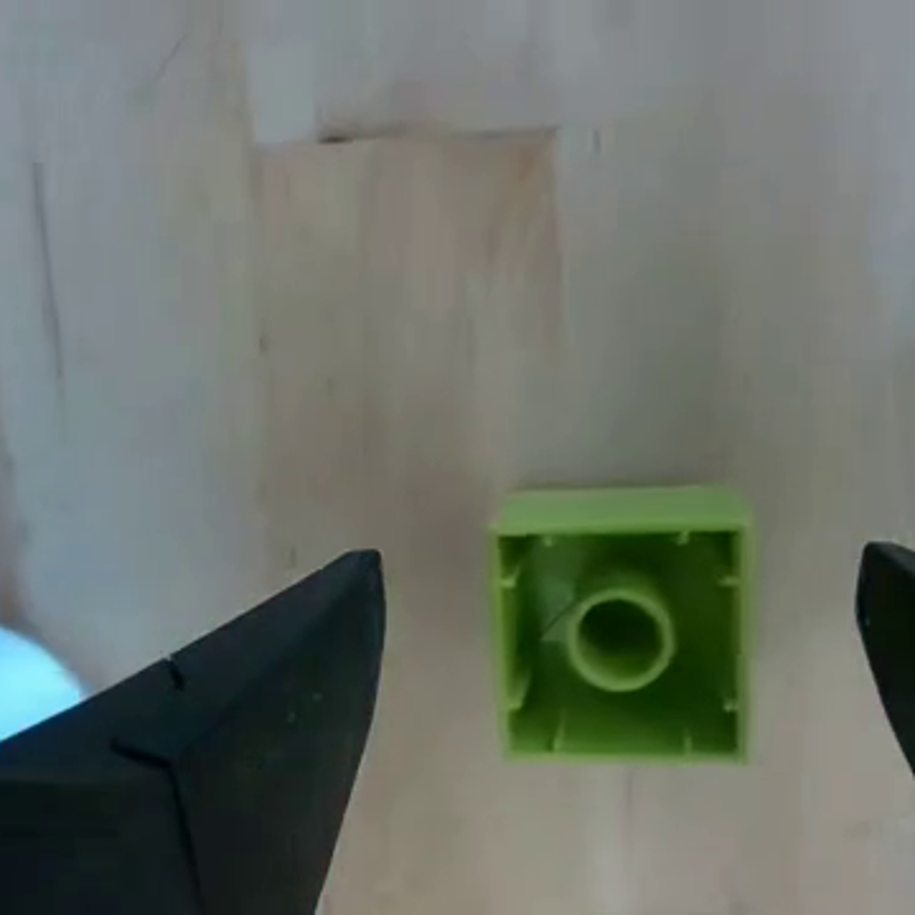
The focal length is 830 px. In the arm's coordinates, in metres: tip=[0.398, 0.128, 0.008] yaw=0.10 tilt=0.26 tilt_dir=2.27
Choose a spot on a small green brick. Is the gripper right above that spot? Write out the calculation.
Small green brick: at (621, 626)
Spot straight below the gripper: (641, 594)
Gap right in the picture ≈ -0.002 m
Gap up in the picture ≈ -0.004 m
Picture right, in the arm's axes = (cos(yaw), sin(yaw)) = (cos(0.10), sin(0.10)) = (0.995, 0.100)
Picture up, in the arm's axes = (-sin(yaw), cos(yaw)) = (-0.100, 0.995)
Move = gap right × picture right + gap up × picture up = -0.002 × (0.995, 0.100) + (-0.004) × (-0.100, 0.995) = (-0.002, -0.004) m
Goal = tip + move = (0.398, 0.128) + (-0.002, -0.004) = (0.396, 0.124) m
Distance to move = √((-0.002)² + (-0.004)²) = 0.004 m
Lined up (within 0.02 m)? 0.004 < 0.02, so yes
